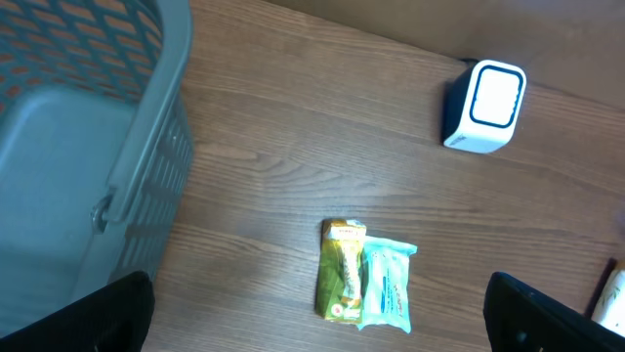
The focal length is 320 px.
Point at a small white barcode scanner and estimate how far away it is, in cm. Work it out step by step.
Pixel: (484, 94)
Edges: (471, 150), (493, 60)
Span in the image = √((493 - 471)² + (150 - 60)²) = 93 px
Actual span ≈ 13.7 cm
Distance from the camera = focal length × actual span / span in the image = 320 × 13.7 / 93 = 47.1 cm
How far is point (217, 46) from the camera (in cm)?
49.1
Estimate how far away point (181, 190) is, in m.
0.401
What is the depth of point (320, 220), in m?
0.471
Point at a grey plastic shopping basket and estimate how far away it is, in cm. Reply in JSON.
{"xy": [96, 147], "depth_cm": 42.2}
